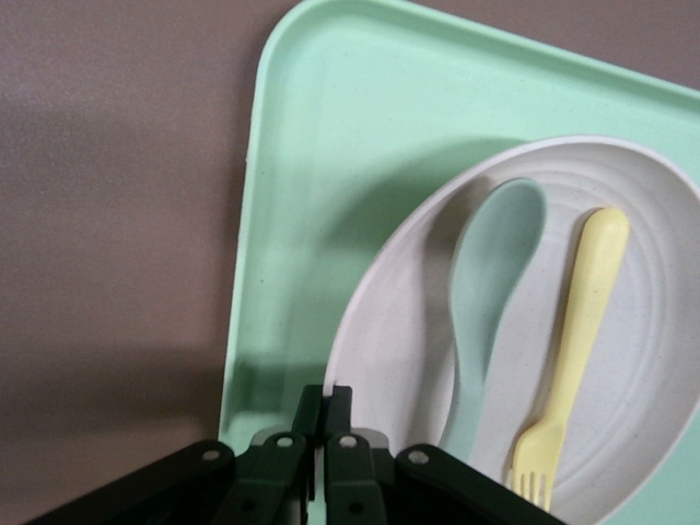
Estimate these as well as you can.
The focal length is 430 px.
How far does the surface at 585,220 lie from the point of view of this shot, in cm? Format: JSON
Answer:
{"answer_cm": 17.8}
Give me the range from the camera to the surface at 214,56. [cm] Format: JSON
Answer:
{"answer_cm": 14.1}
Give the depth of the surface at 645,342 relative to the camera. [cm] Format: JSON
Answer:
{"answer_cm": 20.8}
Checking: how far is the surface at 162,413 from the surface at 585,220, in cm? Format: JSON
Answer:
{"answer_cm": 19.0}
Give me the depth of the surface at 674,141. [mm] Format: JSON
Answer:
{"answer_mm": 198}
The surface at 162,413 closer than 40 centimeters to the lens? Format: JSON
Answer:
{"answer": true}
